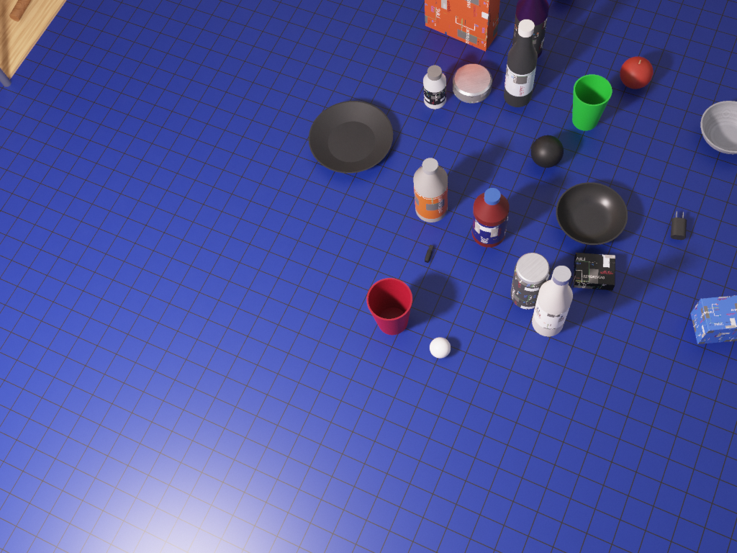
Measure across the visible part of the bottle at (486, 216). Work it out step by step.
Physical size ≈ 6.4 cm
Endpoints: (473, 215), (506, 219)
Apparent size = √((506 - 473)² + (219 - 215)²) = 33 px
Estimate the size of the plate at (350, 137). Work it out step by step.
Physical size ≈ 18.0 cm
Endpoints: (309, 137), (392, 137)
Apparent size = 392 - 309 = 83 px
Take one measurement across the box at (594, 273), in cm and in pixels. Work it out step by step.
Physical size ≈ 6.8 cm
Endpoints: (593, 288), (596, 254)
Apparent size = √((596 - 593)² + (288 - 254)²) = 34 px
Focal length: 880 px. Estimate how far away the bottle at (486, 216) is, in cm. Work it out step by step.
Depth = focal length × physical size / apparent size = 880 × 6.4 / 33 = 170.7 cm
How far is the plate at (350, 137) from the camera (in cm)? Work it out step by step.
Depth = focal length × physical size / apparent size = 880 × 18.0 / 83 = 190.8 cm
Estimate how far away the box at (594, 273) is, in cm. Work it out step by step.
Depth = focal length × physical size / apparent size = 880 × 6.8 / 34 = 176.0 cm
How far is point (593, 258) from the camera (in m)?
1.714
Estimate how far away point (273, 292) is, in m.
1.771
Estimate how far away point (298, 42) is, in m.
2.020
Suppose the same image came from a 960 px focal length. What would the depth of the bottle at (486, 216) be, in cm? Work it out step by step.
Depth = focal length × physical size / apparent size = 960 × 6.4 / 33 = 186.2 cm
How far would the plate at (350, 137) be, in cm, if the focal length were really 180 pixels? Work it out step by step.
Depth = focal length × physical size / apparent size = 180 × 18.0 / 83 = 39.0 cm
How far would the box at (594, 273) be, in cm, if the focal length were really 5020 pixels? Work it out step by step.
Depth = focal length × physical size / apparent size = 5020 × 6.8 / 34 = 1004.0 cm
